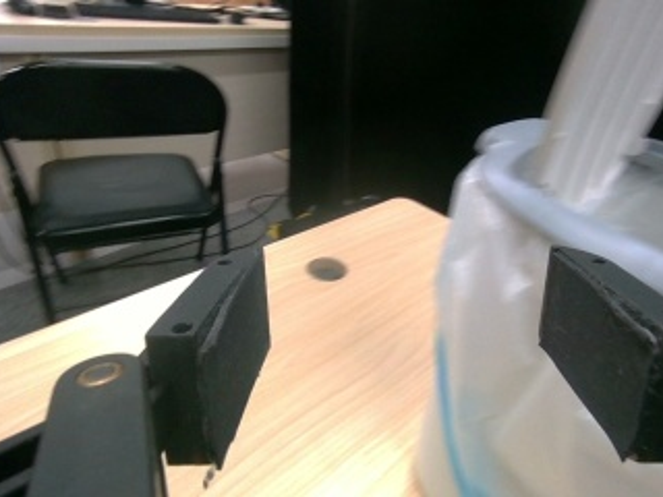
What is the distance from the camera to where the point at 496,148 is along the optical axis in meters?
0.234

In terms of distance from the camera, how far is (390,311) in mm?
504

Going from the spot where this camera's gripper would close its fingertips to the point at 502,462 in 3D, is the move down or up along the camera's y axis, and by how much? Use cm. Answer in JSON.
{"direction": "down", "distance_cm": 10.4}

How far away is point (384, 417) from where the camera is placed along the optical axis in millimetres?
383

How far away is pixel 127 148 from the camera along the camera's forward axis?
1513 millimetres

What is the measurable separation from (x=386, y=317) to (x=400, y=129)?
1.158 meters

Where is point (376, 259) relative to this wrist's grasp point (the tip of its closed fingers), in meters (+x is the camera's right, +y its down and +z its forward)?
(0.041, 0.007, 0.474)

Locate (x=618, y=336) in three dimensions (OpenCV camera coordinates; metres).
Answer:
(0.049, 0.015, 0.073)

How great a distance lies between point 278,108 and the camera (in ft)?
6.149

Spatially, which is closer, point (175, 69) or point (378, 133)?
point (175, 69)

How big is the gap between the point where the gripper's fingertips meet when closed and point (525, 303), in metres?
0.102

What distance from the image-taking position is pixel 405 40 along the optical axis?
137.4 centimetres

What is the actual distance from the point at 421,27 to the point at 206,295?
1431 millimetres

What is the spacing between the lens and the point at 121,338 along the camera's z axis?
434 millimetres

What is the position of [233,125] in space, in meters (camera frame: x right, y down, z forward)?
(-0.379, -0.478, 1.773)

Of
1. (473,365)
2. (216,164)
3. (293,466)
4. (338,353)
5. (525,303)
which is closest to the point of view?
(525,303)

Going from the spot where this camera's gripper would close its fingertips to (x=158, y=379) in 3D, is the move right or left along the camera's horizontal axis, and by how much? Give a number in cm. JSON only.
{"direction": "left", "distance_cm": 4.4}

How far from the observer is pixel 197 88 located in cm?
96.6

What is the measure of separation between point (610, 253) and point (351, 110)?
156.6cm

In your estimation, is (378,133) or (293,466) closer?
(293,466)

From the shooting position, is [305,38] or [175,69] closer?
[175,69]

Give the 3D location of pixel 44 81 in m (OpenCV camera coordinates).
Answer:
(-0.509, -0.297, 0.833)

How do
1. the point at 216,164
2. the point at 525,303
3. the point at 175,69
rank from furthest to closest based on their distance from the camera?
the point at 216,164, the point at 175,69, the point at 525,303

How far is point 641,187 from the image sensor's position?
0.288m

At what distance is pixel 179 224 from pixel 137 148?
551 mm

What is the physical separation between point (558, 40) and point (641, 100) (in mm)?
967

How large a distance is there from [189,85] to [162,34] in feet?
2.002
